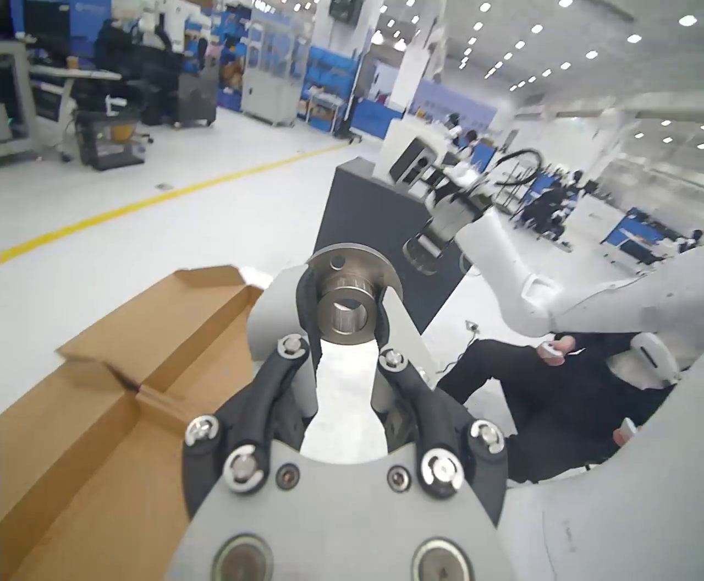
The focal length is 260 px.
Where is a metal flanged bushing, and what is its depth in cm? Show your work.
Location: (353, 275)
Edge pixels: (349, 243), (366, 341)
Size in pixels = √((366 − 349)² + (341 − 243)²) = 99 px
Real size ≈ 5.1 cm
Distance = focal length × real size / size in pixels = 260 × 5.1 / 99 = 13.4 cm
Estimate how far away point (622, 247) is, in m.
4.88
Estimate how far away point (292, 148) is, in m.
4.58
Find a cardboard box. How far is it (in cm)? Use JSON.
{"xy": [91, 495], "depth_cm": 32.9}
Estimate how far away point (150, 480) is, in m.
0.36
